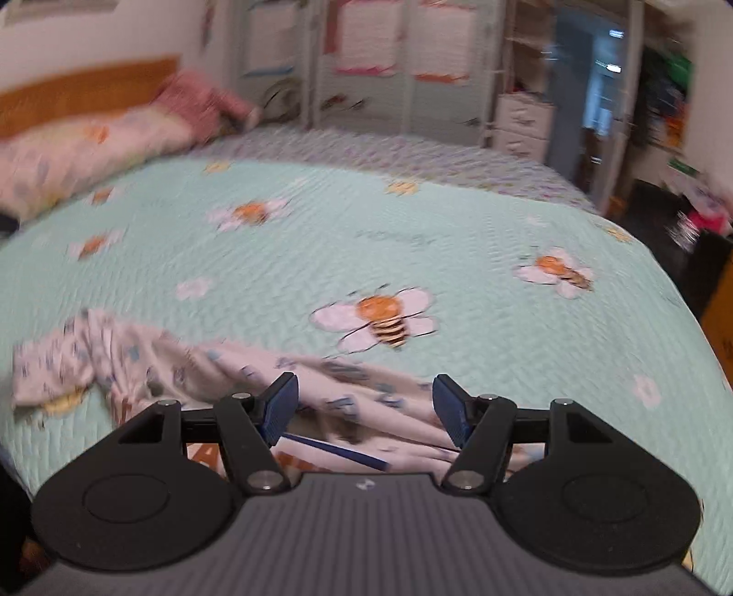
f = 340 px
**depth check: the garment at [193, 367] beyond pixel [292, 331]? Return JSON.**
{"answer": false}

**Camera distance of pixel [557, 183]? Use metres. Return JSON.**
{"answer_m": 1.078}

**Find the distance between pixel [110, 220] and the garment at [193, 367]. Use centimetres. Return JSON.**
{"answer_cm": 61.5}

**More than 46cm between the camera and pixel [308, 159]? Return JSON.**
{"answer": true}

